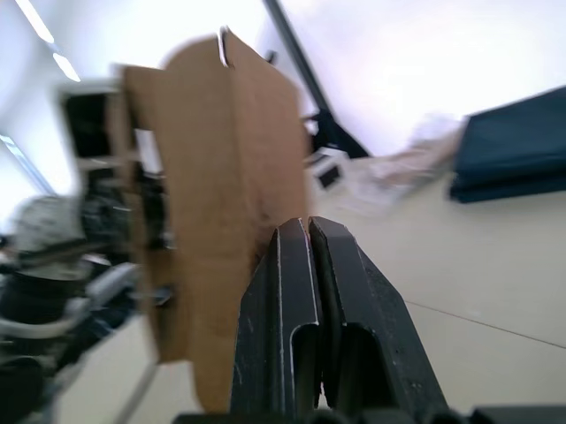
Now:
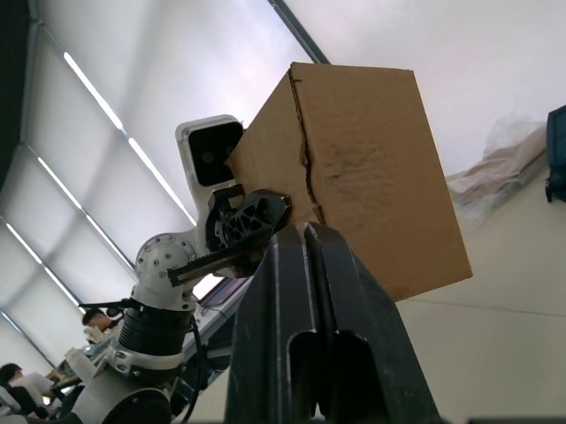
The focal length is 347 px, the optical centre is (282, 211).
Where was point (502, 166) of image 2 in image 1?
[420, 159]
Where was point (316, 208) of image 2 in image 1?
moved
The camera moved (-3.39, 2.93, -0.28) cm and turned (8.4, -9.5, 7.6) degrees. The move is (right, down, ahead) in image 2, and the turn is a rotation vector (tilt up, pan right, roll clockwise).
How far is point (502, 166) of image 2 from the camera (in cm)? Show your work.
In image 1: (420, 159)
Lens distortion: small
Corrected for the turn = (420, 159) rotated by (-8.4, 9.5, -7.6) degrees = (484, 185)
Disparity in y = 185 - 166 = 19 px
Pixels from centre = 185 - 211 = -26 px
Depth = (focal length * move down - pixels from centre * move ahead) / disparity = (347 * 2.93 - (-26) * (-0.28)) / 19 = (1016.71 - 7.28) / 19 = 1009.43 / 19 = 53.1 cm
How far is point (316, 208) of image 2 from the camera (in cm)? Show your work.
In image 1: it moved, so can't triangulate
Depth: about 13.2 cm
